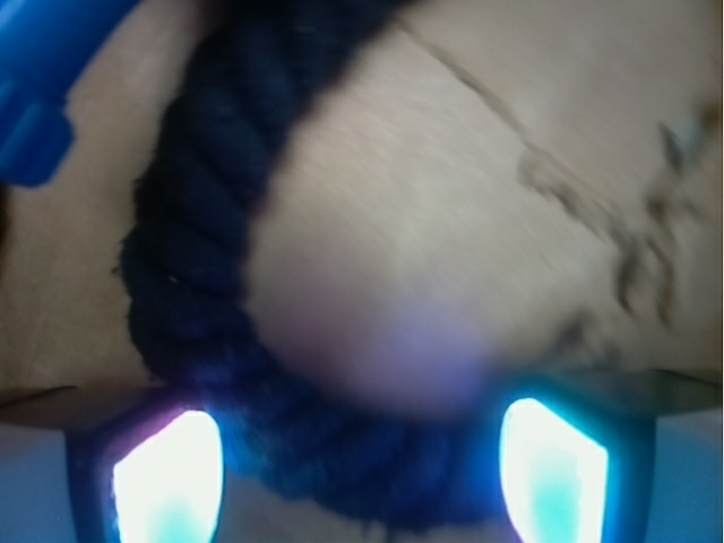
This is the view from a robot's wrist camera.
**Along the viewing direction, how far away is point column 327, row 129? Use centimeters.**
Depth: 6.6 cm.

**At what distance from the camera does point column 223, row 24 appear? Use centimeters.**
Maybe 6.3 cm.

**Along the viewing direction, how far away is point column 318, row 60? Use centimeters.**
6.4 cm, roughly.

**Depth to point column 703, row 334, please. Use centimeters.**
6.4 cm or so.

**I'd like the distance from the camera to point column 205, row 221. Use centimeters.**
Estimated at 6.7 cm.

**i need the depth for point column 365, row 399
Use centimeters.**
Maybe 7.0 cm.

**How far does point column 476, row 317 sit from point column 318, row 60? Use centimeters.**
About 5.4 cm apart.

